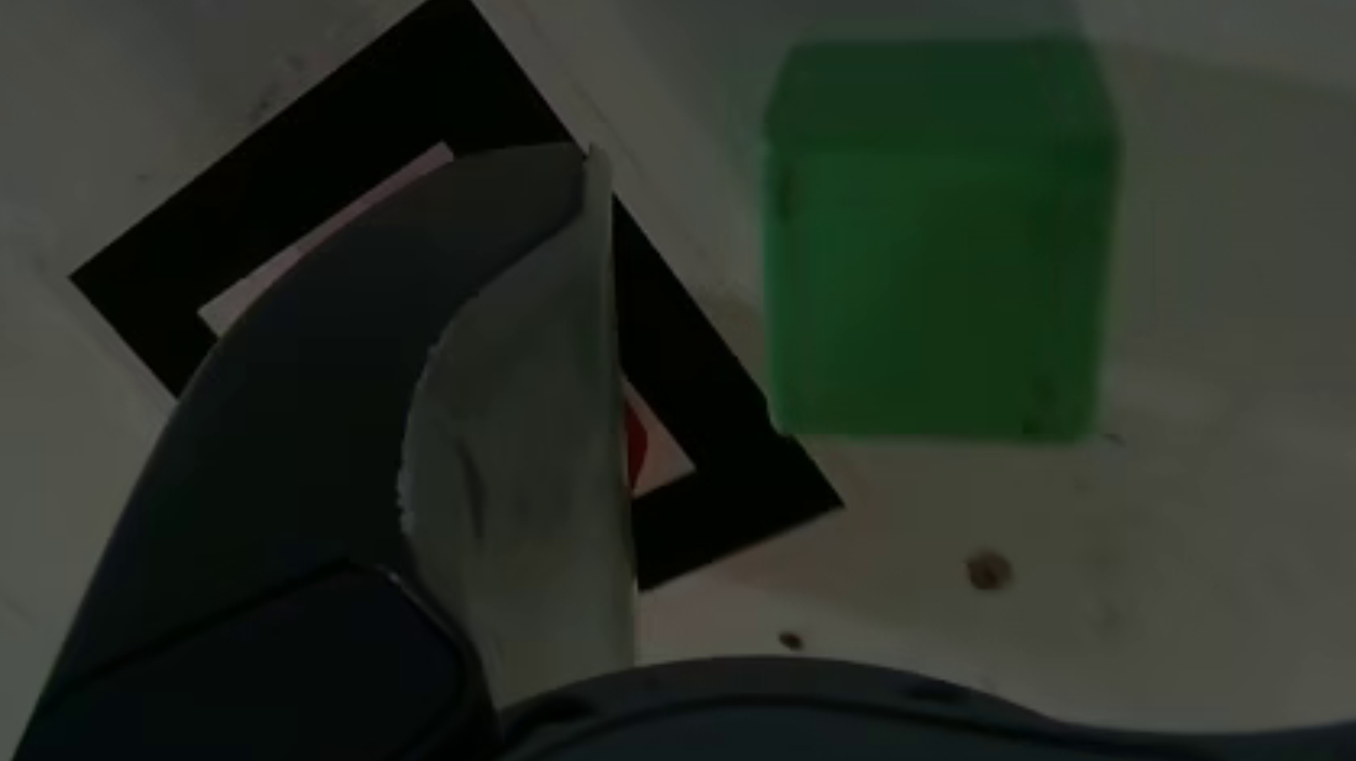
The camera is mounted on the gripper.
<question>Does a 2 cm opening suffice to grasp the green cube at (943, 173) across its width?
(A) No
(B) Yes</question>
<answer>A</answer>
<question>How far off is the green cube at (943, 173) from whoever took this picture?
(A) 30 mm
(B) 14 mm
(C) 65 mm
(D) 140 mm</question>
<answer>D</answer>
